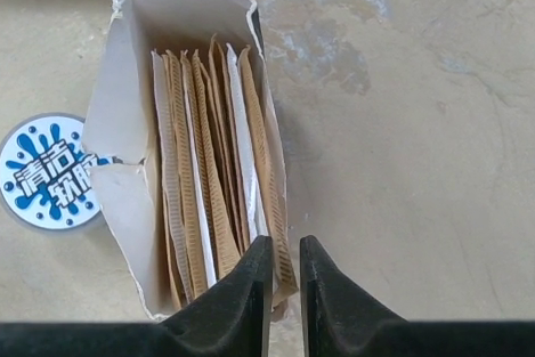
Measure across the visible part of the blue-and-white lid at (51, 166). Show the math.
Physical size ~ 5.9 cm
Endpoints: (39, 227), (63, 114)
Size in the image = sqrt((63 - 39)**2 + (227 - 114)**2) = 116 px
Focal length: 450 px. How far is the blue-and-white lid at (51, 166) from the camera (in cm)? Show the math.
Depth = focal length * physical size / size in the image = 450 * 5.9 / 116 = 22.9 cm
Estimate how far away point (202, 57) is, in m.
0.201
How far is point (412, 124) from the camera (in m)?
0.322
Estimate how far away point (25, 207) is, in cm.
22.8
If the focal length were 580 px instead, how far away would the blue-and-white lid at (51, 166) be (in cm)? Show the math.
Depth = focal length * physical size / size in the image = 580 * 5.9 / 116 = 29.5 cm
